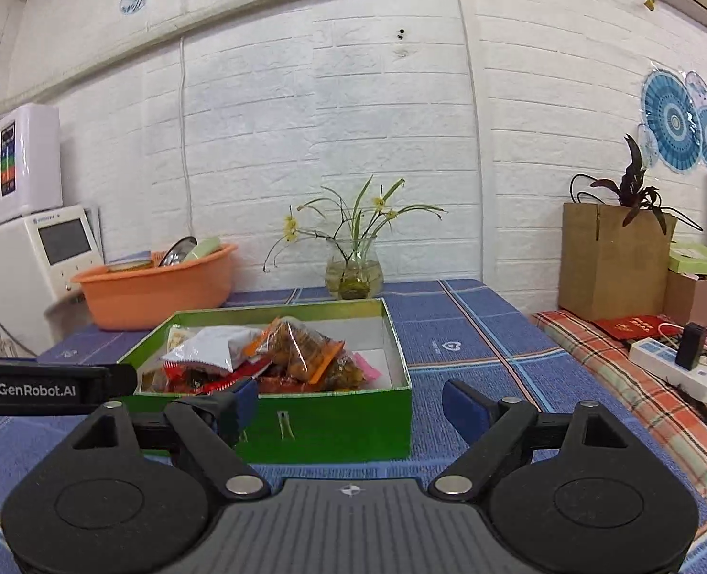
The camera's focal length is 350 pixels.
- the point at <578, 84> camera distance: 65cm
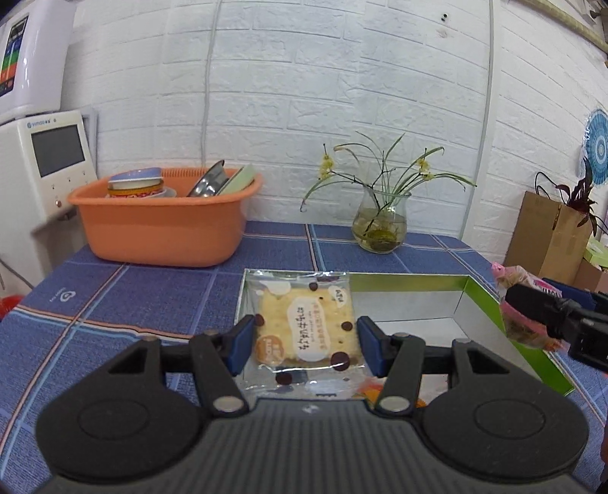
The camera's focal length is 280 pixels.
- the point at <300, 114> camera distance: 55cm
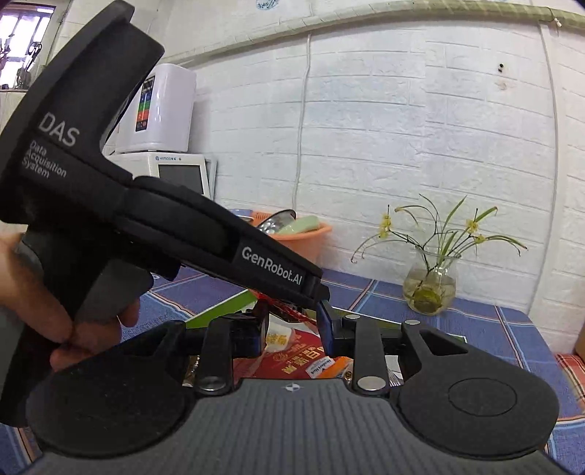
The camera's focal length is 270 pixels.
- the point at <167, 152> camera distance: 75cm
